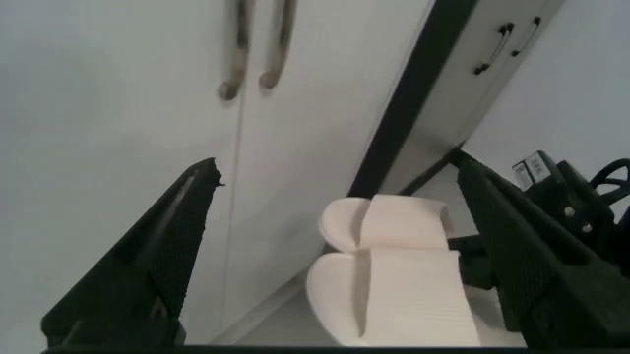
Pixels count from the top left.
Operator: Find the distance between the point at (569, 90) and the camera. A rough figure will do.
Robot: 37 inches
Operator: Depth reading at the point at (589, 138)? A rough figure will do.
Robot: 37 inches
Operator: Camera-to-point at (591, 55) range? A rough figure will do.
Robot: 35 inches
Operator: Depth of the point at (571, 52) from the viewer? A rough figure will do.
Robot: 36 inches
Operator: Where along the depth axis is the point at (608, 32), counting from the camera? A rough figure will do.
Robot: 34 inches
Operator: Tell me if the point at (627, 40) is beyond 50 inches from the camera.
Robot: no
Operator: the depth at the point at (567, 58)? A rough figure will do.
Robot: 36 inches
